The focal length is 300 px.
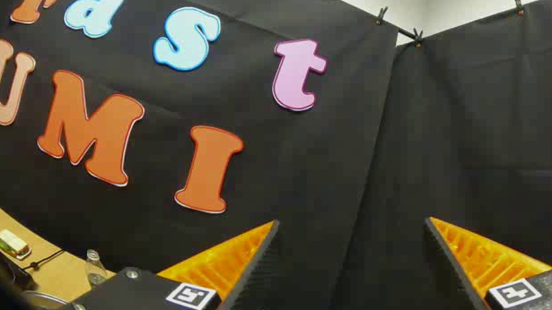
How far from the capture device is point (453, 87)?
67.2 cm

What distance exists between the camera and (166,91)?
2.432 ft

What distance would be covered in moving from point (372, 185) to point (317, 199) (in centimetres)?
18.0

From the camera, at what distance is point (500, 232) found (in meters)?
0.45

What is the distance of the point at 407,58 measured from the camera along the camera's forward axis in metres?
0.90

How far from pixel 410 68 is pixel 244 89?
575 millimetres

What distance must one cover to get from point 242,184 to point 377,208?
408 mm

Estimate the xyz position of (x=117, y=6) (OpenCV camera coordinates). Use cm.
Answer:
(-54.7, -46.6, 68.8)

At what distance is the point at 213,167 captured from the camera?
0.79 metres

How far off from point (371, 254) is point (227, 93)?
68.0 centimetres

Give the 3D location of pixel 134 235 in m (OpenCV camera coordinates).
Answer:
(-0.440, 0.292, 0.757)

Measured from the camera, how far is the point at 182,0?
2.425ft

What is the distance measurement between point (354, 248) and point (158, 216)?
596 mm

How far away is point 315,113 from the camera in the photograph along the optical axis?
0.84m

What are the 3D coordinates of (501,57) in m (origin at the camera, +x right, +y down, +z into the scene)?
(0.581, -0.268, 0.531)

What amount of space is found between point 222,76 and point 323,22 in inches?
15.85

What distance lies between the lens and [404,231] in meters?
0.72

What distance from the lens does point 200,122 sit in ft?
2.53
